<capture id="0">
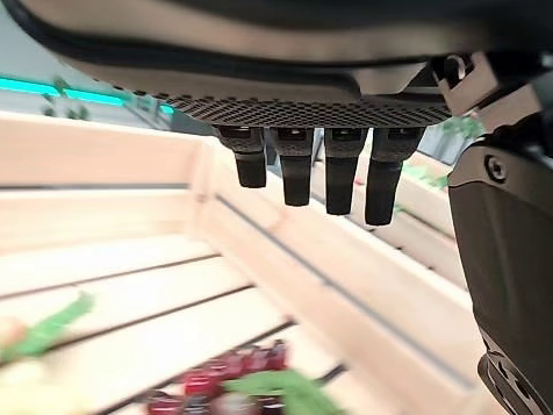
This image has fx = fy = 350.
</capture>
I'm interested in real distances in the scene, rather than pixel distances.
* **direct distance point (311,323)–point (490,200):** 290 millimeters
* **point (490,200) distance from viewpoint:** 63 millimeters
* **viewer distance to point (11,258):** 328 millimeters
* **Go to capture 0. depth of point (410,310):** 266 millimeters
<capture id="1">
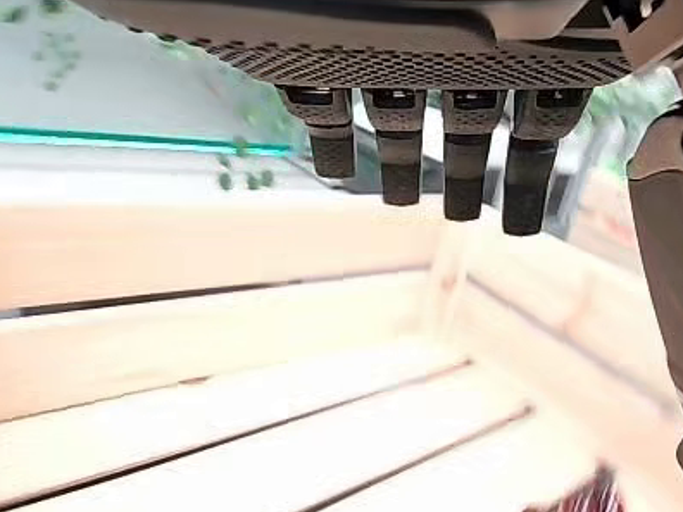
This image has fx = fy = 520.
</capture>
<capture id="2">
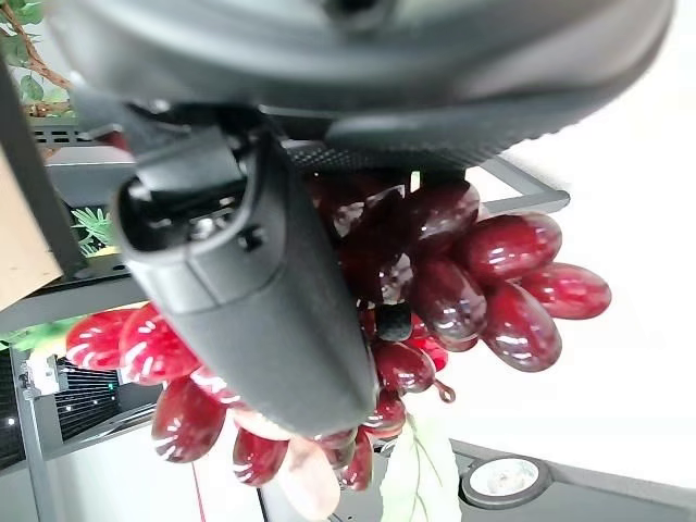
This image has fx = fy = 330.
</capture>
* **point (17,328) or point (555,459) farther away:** point (555,459)
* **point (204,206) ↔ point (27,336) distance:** 276 millimeters
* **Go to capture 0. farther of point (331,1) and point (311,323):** point (311,323)
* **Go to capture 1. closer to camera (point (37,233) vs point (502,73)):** point (502,73)
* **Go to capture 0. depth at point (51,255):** 344 millimeters
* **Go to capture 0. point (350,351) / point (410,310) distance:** 71 millimeters
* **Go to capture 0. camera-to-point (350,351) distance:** 301 millimeters
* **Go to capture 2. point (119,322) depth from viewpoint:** 105 millimeters
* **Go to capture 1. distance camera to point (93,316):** 330 millimeters
